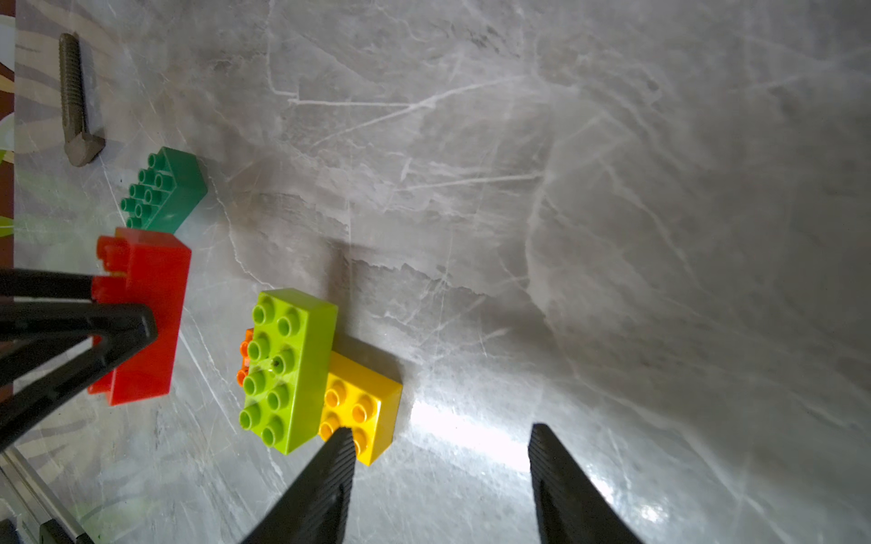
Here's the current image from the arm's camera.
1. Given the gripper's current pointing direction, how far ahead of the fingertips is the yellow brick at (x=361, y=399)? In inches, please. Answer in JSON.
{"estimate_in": 1.5}
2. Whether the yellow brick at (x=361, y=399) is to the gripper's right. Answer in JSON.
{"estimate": false}
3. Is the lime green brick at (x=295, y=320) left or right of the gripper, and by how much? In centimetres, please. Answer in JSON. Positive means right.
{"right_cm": -6.0}
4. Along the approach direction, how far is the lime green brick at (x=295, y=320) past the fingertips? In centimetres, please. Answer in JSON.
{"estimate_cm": 4.6}
